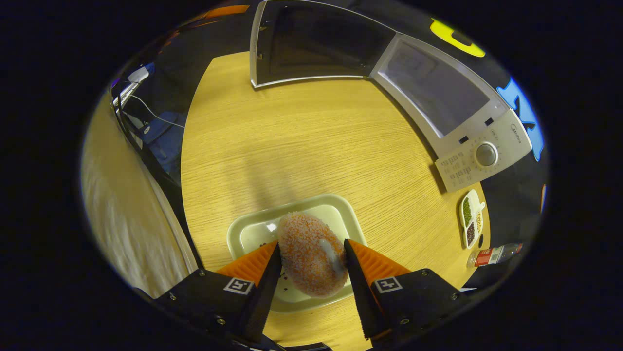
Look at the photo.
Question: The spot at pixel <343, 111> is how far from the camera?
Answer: The distance between the lens and the spot at pixel <343, 111> is 26.5 cm.

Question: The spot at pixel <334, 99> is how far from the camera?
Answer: The distance between the lens and the spot at pixel <334, 99> is 27.5 cm.

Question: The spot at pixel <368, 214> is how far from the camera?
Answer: The distance between the lens and the spot at pixel <368, 214> is 20.0 cm.

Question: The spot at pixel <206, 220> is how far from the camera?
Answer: The distance between the lens and the spot at pixel <206, 220> is 15.6 cm.

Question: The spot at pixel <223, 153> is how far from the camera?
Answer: The distance between the lens and the spot at pixel <223, 153> is 19.0 cm.

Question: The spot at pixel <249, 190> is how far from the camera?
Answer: The distance between the lens and the spot at pixel <249, 190> is 18.1 cm.

